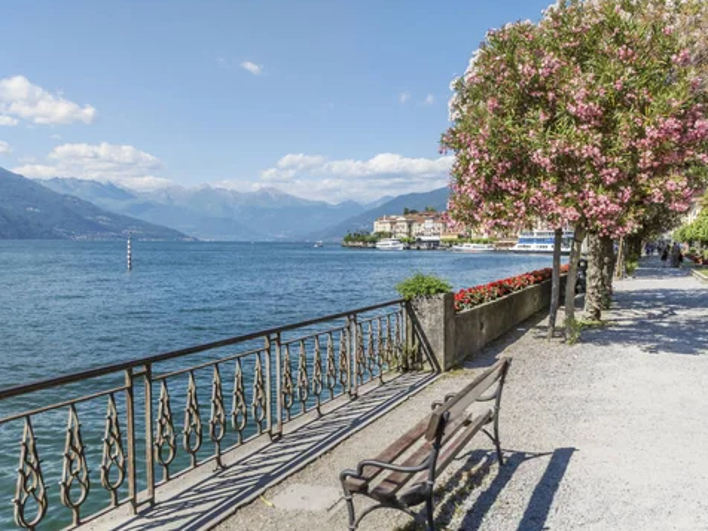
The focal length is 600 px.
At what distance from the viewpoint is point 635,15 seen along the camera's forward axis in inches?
592

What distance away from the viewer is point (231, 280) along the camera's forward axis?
226 feet

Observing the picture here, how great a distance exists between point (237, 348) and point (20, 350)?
31.4ft

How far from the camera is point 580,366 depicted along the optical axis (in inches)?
426

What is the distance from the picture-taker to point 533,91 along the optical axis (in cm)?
1269

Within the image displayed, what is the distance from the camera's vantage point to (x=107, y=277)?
71.7 meters

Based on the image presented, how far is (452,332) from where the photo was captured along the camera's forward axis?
1064 centimetres

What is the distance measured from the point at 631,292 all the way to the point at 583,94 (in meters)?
16.8

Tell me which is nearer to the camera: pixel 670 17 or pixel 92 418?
pixel 92 418

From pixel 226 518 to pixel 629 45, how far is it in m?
11.9

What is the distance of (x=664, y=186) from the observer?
457 inches

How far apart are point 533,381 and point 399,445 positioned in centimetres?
552

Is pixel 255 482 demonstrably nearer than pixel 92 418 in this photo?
Yes

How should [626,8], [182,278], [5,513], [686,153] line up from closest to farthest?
1. [5,513]
2. [686,153]
3. [626,8]
4. [182,278]

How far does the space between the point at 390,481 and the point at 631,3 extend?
15833 millimetres

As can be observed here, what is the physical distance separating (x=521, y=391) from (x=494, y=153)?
5465 mm

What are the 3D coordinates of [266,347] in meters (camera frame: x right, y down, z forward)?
(-0.96, 0.91, 6.69)

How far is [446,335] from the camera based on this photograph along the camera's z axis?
10.4m

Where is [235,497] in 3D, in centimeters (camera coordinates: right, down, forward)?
(-103, 203, 528)

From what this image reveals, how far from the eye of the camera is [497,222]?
517 inches

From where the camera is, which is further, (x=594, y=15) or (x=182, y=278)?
(x=182, y=278)

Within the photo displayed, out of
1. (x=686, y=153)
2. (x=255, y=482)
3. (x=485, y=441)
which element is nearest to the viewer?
(x=255, y=482)

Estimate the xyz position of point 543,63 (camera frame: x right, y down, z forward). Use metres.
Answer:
(3.84, -4.09, 12.17)
